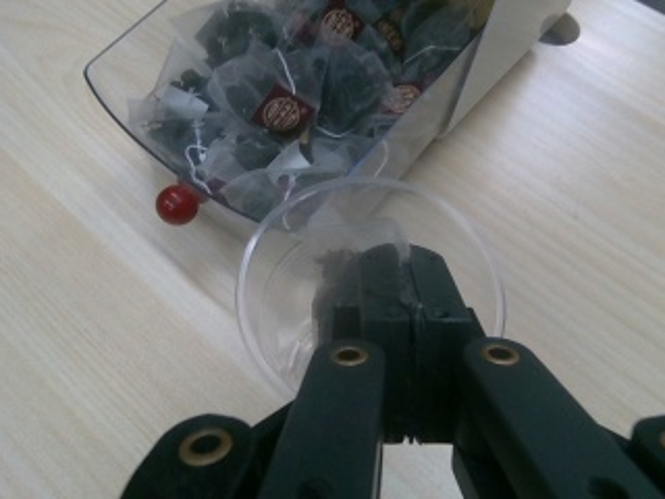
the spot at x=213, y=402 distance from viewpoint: 0.192 metres.
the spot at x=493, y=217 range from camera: 0.242 metres.
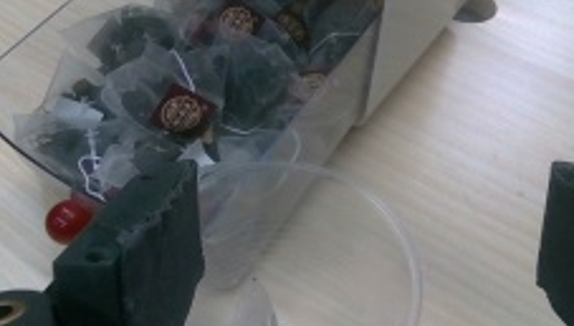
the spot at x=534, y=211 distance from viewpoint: 0.264 metres.
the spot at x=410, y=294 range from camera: 0.129 metres.
